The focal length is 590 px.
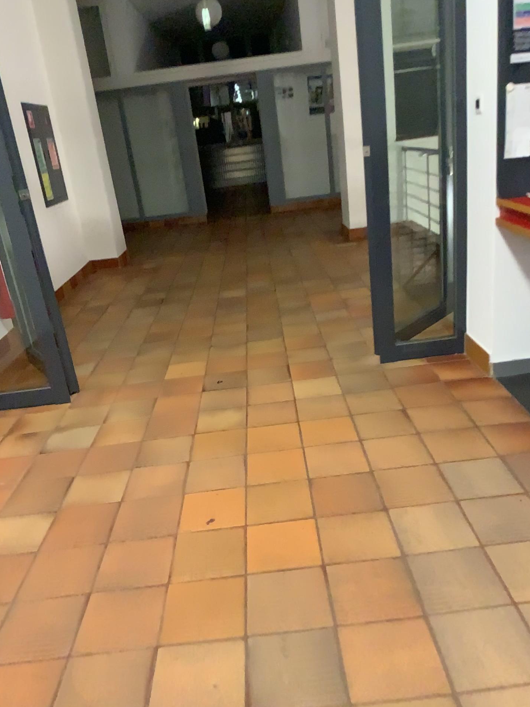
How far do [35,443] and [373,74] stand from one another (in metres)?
2.46

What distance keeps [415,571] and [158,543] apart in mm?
883

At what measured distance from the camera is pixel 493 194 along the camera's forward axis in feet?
8.84

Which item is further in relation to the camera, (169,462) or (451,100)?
(451,100)

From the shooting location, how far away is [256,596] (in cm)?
180

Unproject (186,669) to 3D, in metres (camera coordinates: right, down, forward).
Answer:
(-0.21, 0.84, 1.59)

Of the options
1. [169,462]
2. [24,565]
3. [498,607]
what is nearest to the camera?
[498,607]

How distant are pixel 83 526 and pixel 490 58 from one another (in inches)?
101

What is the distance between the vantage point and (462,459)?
234 centimetres

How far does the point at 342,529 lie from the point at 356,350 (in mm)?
1702

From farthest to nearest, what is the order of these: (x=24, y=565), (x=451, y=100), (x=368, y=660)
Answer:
(x=451, y=100) → (x=24, y=565) → (x=368, y=660)

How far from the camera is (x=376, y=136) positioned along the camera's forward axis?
9.80 feet

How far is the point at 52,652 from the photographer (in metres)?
1.69

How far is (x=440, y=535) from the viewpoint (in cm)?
196

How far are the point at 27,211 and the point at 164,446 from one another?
4.89 feet

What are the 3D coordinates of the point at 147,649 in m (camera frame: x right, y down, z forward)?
(-0.33, 0.83, 1.67)

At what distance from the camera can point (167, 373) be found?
362cm

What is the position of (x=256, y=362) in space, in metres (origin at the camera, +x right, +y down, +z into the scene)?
(-0.05, 0.05, 3.63)

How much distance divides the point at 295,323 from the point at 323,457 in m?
1.85

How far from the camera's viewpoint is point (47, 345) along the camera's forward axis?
10.9ft

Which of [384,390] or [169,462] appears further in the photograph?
[384,390]

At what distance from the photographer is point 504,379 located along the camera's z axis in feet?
9.42
